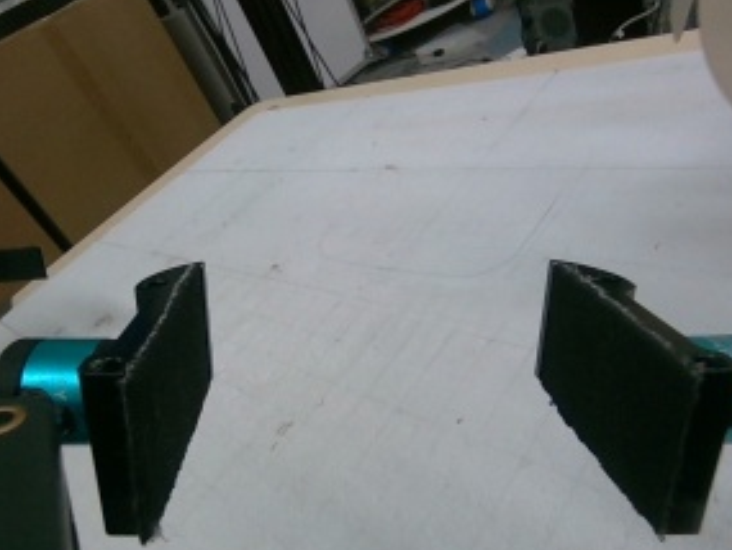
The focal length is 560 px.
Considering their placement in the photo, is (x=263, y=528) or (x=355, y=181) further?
(x=355, y=181)

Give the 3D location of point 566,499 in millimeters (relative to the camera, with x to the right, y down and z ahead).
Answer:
(64, 73, 186)

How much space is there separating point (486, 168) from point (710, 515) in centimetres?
24.3

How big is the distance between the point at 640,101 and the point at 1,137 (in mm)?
1834

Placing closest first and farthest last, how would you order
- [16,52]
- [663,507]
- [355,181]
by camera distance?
[663,507] → [355,181] → [16,52]

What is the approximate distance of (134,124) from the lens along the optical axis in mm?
1863

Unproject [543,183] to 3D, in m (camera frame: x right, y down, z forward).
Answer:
(0.100, -0.052, 0.328)

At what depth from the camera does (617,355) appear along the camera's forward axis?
3.20 inches

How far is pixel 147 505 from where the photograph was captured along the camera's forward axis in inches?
2.81

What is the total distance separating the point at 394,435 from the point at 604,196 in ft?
0.55

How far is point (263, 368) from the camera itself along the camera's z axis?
0.979ft

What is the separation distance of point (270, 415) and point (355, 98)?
0.40m

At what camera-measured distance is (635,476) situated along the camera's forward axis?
78 mm

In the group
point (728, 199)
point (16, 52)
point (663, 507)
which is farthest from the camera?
point (16, 52)

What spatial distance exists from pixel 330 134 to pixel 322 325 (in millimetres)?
275

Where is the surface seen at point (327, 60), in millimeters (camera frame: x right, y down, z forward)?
(-168, -906, 2353)

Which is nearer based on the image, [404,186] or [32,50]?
[404,186]

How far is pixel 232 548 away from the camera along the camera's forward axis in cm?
21.9

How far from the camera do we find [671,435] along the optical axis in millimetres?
71

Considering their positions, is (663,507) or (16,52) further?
(16,52)

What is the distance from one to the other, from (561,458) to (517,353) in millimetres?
53

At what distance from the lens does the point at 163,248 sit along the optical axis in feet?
1.59

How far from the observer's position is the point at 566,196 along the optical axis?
0.31 meters
